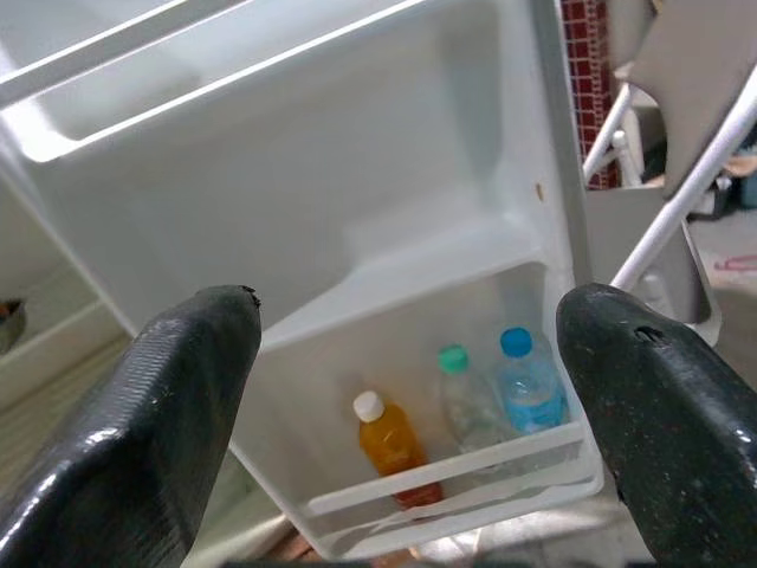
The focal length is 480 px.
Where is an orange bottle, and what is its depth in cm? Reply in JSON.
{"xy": [390, 444], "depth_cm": 55.0}
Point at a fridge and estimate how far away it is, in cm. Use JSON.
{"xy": [154, 103], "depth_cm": 34.8}
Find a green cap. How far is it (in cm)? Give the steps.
Pixel: (453, 357)
Opposite edges: (438, 359), (467, 359)
Size in pixels = 467 − 438 = 29 px
Real size ≈ 3.3 cm
Depth = focal length × real size ÷ size in pixels = 480 × 3.3 ÷ 29 = 54.6 cm
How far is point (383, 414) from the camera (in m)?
0.56
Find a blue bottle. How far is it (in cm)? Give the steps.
Pixel: (529, 383)
Opposite edges: (499, 388), (555, 370)
Size in pixels = √((555 − 499)² + (388 − 370)²) = 59 px
Real size ≈ 6.4 cm
Depth = focal length × real size ÷ size in pixels = 480 × 6.4 ÷ 59 = 52.1 cm
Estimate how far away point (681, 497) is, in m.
0.07
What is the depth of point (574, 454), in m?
0.54
